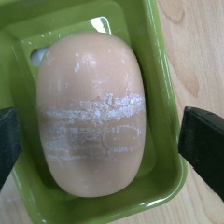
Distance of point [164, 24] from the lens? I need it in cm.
approx. 13.4 cm
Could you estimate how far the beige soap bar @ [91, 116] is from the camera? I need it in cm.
approx. 8.3 cm
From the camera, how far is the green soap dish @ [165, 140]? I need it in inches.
approx. 4.5 in
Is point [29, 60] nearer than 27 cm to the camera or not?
yes
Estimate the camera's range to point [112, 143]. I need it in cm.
approx. 8.8 cm
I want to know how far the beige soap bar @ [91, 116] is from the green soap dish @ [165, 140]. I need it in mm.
approx. 50 mm
